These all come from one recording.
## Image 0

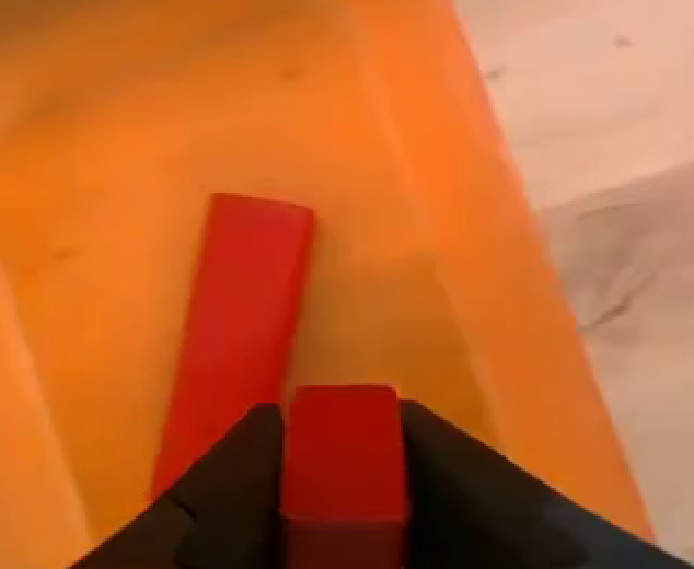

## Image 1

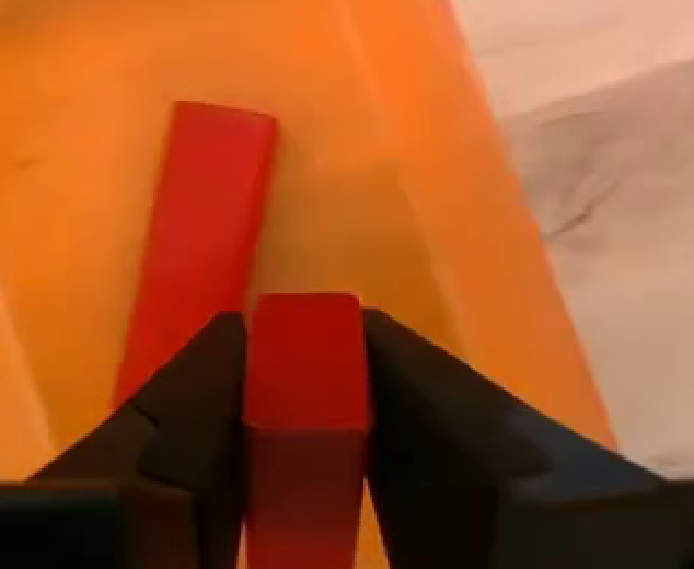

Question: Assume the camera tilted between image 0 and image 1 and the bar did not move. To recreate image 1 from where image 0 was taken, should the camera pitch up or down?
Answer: down

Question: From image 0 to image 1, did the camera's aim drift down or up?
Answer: down

